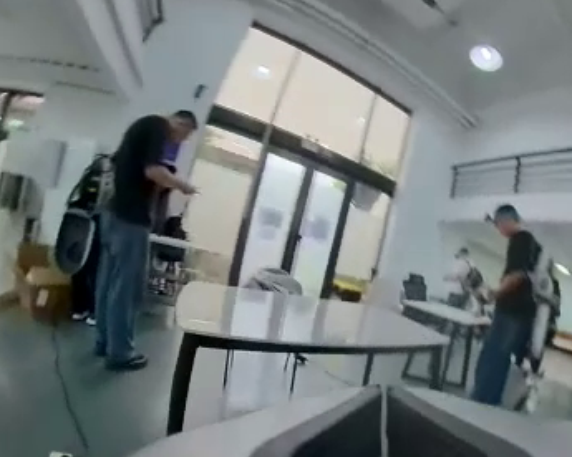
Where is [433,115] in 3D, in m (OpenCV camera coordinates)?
(3.188, -2.802, 4.954)

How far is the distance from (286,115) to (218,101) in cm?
113.9

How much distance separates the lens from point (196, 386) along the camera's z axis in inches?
64.29

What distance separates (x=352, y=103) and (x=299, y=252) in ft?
10.300

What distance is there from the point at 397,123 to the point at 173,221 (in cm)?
474.5

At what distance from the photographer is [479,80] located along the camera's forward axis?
416.7 centimetres

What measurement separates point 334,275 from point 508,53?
581.7 centimetres

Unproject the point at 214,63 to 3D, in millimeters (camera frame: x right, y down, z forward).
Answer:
(-1245, -2544, 3827)

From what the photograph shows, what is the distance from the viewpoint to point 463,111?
4.616 m

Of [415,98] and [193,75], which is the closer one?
[193,75]

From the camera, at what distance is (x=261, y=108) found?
4306 mm

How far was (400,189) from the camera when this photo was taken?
483.1 centimetres

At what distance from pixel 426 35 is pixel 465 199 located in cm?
368.0

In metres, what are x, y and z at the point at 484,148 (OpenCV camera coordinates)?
(4.231, -2.019, 4.348)

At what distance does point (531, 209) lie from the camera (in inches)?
114.89

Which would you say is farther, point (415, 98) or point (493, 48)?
point (415, 98)

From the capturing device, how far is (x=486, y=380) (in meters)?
1.260

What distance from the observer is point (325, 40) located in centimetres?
422.1

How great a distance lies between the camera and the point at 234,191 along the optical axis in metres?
4.261

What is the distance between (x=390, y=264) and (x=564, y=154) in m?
4.021

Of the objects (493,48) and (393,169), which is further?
(393,169)
